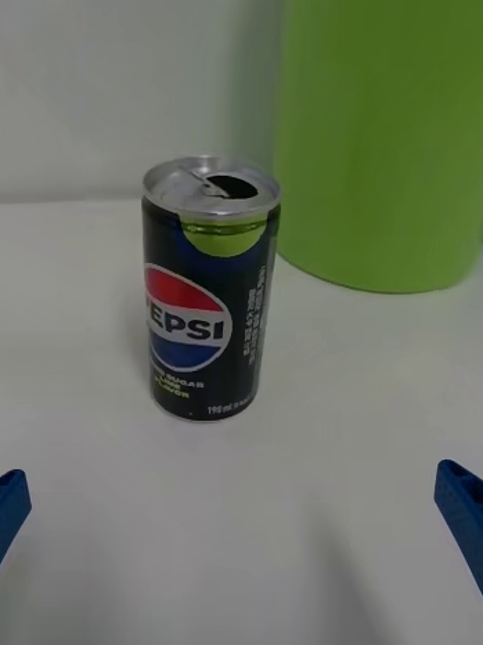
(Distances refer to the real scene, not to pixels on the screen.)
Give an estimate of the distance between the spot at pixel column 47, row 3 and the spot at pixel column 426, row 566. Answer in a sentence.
The distance from the spot at pixel column 47, row 3 to the spot at pixel column 426, row 566 is 37.8 cm.

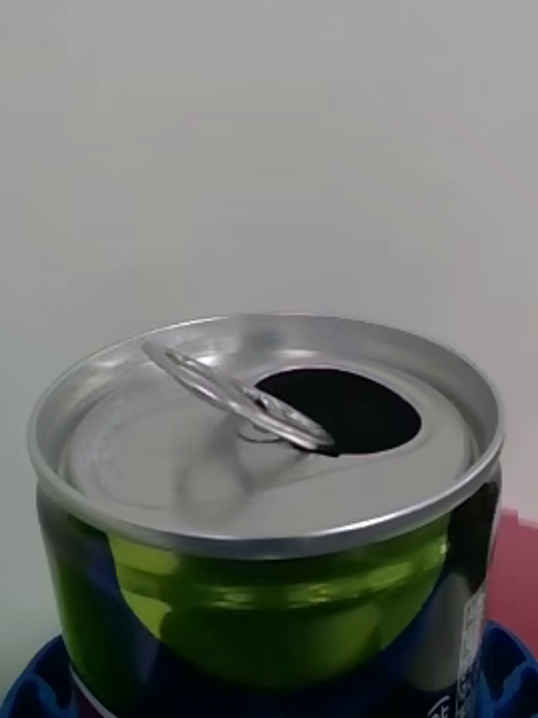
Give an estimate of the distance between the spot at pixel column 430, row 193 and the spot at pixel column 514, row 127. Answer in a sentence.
The distance from the spot at pixel column 430, row 193 to the spot at pixel column 514, row 127 is 5.4 cm.

